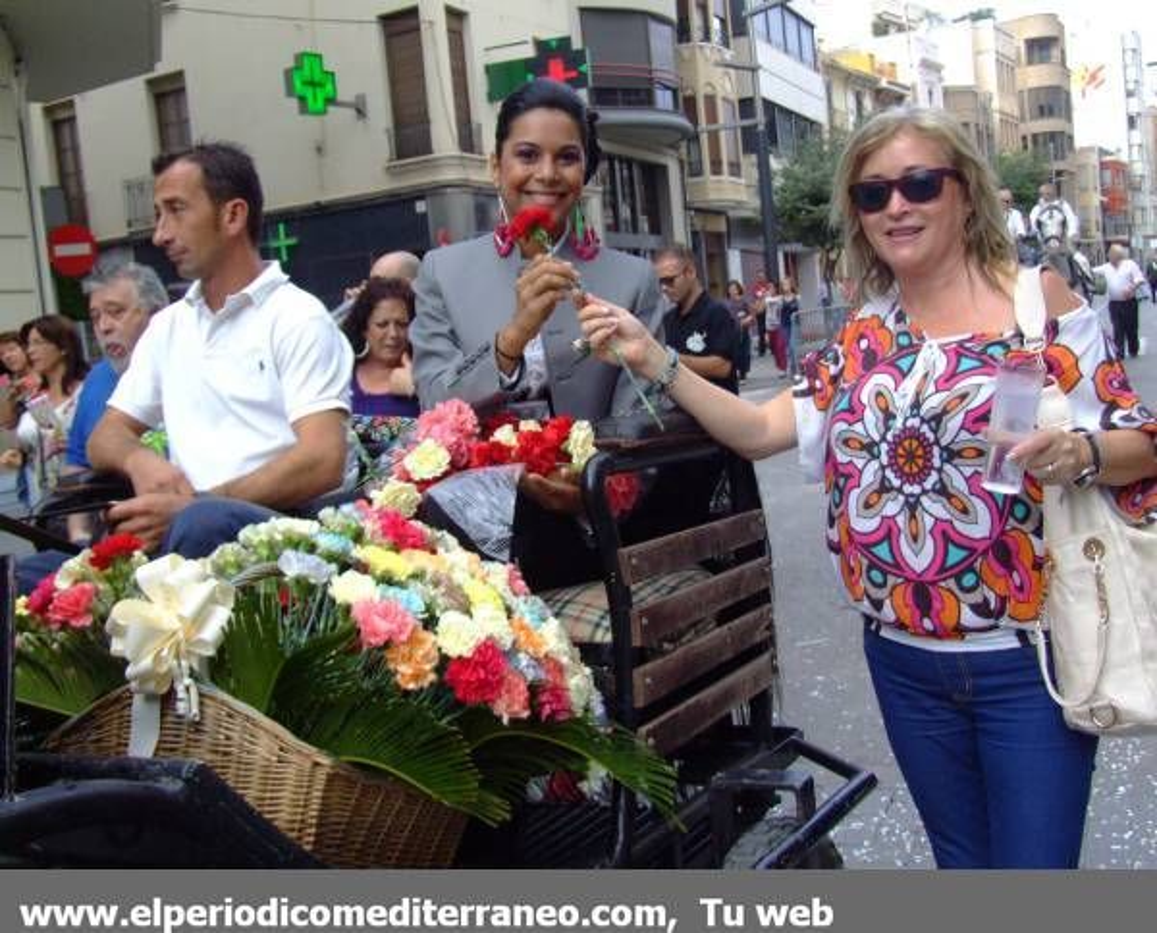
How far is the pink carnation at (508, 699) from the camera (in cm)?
197.9
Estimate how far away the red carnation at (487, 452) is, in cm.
247.1
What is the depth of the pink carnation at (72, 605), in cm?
195.6
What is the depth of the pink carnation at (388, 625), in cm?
190.2
